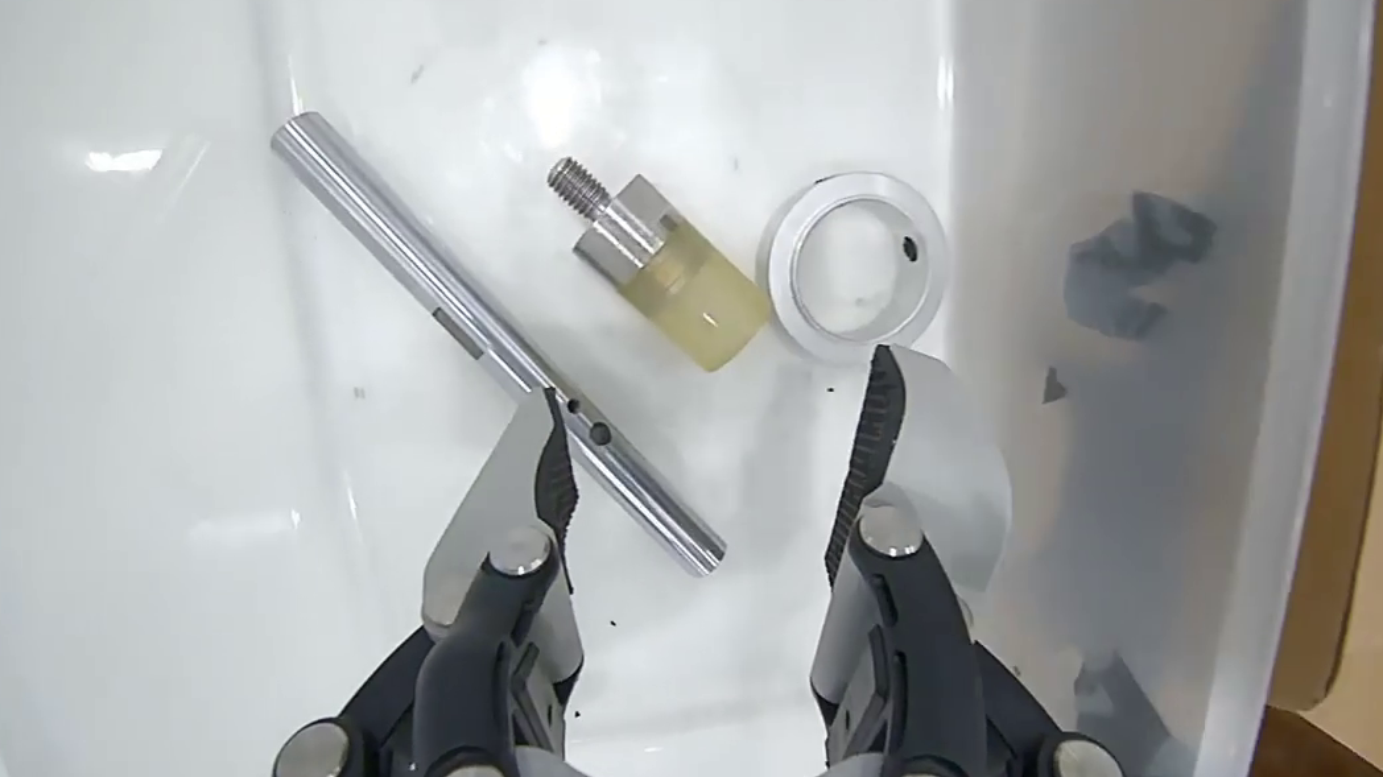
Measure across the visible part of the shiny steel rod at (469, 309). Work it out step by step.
Real span ≈ 15.8 cm
Edge pixels: (286, 123), (718, 562)
Apparent span = √((718 - 286)² + (562 - 123)²) = 616 px
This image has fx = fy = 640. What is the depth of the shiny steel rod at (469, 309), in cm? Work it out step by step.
Depth = focal length × real span / apparent span = 640 × 15.8 / 616 = 16.4 cm
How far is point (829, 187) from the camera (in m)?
0.169
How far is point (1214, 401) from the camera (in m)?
0.120
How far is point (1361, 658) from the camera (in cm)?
24.5
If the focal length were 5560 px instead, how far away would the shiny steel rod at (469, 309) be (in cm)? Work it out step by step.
Depth = focal length × real span / apparent span = 5560 × 15.8 / 616 = 142.6 cm
